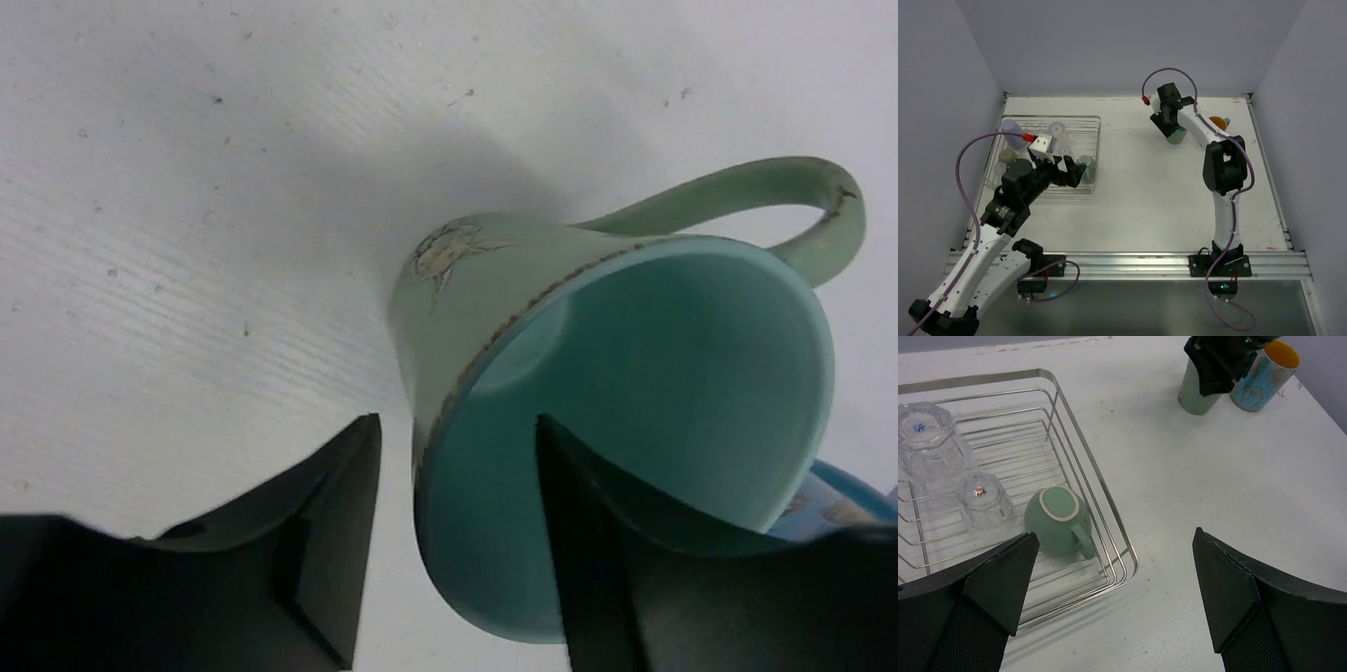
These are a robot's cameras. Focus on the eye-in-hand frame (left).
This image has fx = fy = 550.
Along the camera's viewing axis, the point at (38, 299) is sixteen centimetres out.
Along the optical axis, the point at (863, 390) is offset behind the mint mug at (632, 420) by fourteen centimetres.
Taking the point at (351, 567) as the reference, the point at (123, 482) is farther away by nine centimetres.
